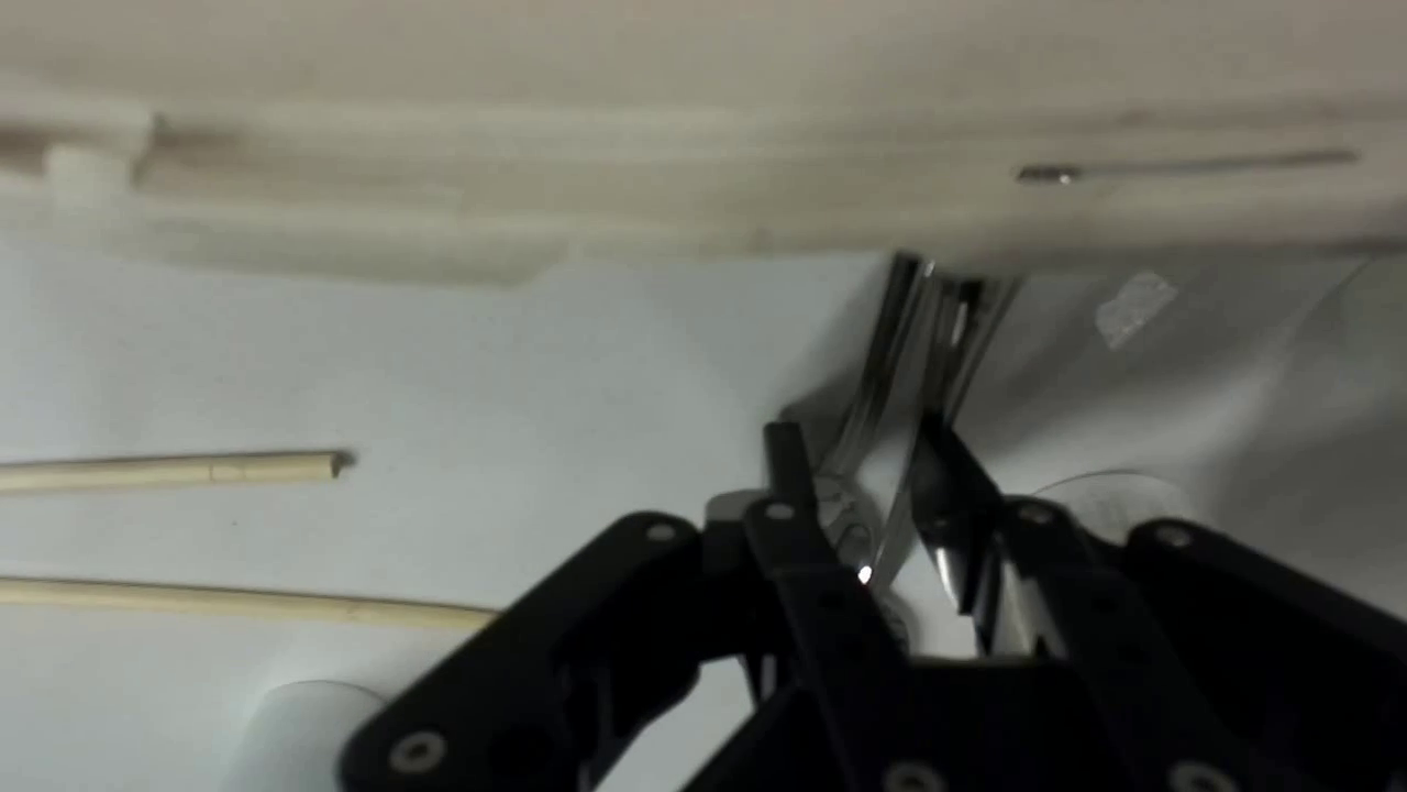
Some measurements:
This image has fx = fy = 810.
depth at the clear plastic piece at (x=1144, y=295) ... 158 mm
